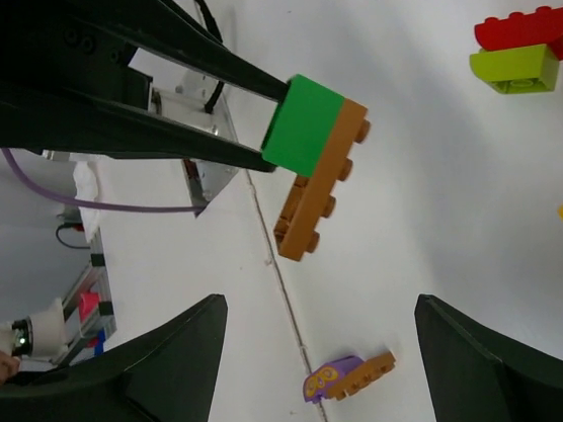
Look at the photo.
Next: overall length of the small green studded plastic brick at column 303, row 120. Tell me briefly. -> Best guess, 0.031 m.
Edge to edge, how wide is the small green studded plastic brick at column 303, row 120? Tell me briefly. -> My estimate is 0.020 m.
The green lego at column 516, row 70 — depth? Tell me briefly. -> 0.242 m, roughly.
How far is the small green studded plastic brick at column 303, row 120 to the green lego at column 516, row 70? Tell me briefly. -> 0.174 m
